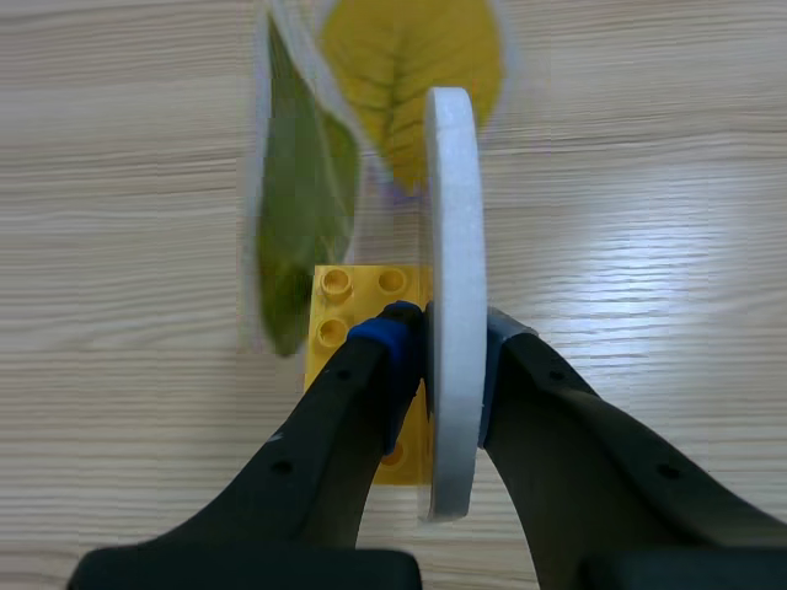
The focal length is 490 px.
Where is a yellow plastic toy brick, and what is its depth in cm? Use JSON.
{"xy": [351, 295], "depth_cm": 18.7}
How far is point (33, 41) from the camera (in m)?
0.317
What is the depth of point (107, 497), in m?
0.180
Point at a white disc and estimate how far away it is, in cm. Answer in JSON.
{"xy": [458, 332], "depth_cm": 9.9}
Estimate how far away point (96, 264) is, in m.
0.230
